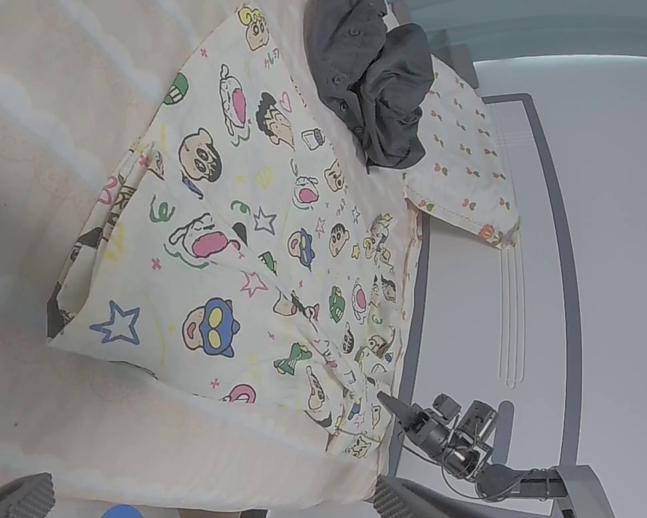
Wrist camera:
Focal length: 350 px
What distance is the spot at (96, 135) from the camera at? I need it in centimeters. About 15.9 centimeters.
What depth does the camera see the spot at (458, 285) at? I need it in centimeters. About 102.5 centimeters.
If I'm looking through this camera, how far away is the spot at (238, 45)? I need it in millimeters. About 277 millimeters.
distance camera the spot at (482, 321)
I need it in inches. About 37.3 inches.
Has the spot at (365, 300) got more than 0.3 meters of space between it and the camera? Yep.
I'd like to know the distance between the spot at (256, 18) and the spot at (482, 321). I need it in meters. About 0.904 meters.
